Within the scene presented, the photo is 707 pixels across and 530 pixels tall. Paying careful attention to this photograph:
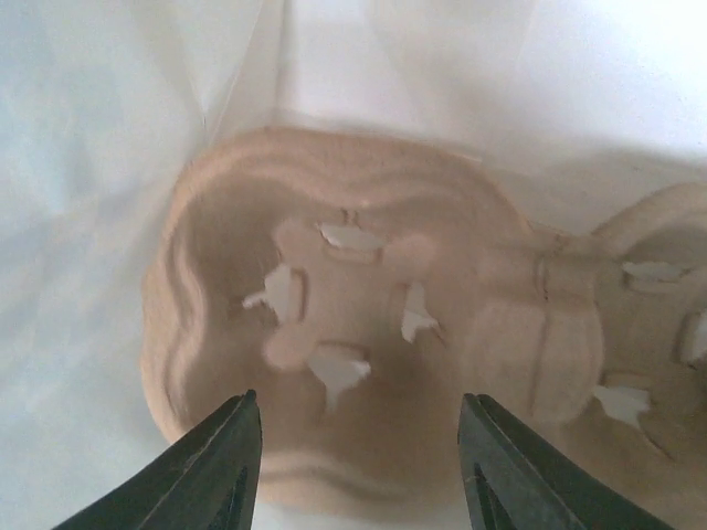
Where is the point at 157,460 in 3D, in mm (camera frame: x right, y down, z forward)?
(-28, 29, 63)

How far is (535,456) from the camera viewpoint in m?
0.064

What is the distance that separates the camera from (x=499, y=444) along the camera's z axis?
72 millimetres

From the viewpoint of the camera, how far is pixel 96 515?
0.169 ft

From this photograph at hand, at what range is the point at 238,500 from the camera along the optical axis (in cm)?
8.3

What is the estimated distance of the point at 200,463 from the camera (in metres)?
0.064

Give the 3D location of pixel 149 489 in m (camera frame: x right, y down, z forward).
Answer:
(-0.026, 0.030, 0.057)

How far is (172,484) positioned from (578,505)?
52 millimetres

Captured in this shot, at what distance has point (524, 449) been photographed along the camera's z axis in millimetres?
66

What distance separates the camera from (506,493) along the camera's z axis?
70mm

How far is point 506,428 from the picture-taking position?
7.3 centimetres

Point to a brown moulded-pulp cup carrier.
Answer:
[365, 331]

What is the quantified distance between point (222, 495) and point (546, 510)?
5.2cm
